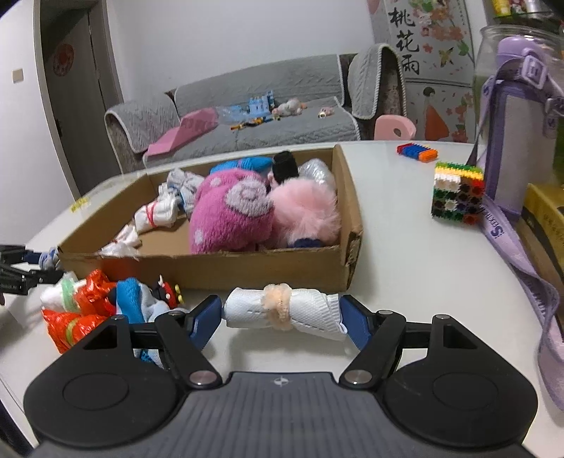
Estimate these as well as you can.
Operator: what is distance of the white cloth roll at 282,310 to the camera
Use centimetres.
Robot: 12.2 centimeters
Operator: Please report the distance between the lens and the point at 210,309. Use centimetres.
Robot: 11.6 centimeters
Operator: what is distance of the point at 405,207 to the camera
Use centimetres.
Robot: 26.0 centimeters
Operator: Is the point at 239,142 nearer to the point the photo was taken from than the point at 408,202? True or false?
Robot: false
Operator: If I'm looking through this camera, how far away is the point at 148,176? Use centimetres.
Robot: 39.1 centimeters
